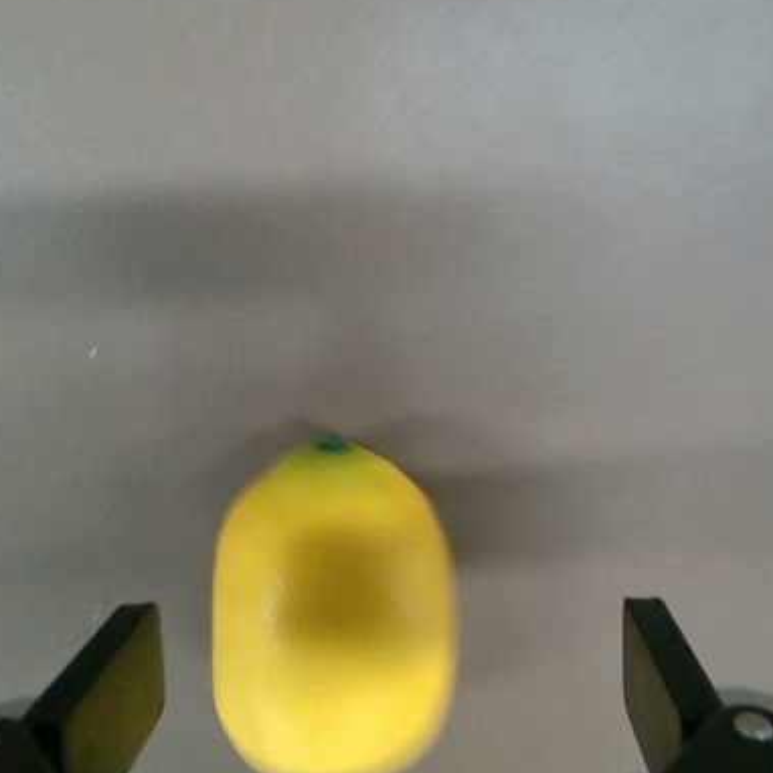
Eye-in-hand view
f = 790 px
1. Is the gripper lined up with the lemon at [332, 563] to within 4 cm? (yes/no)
yes
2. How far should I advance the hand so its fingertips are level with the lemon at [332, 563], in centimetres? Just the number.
2
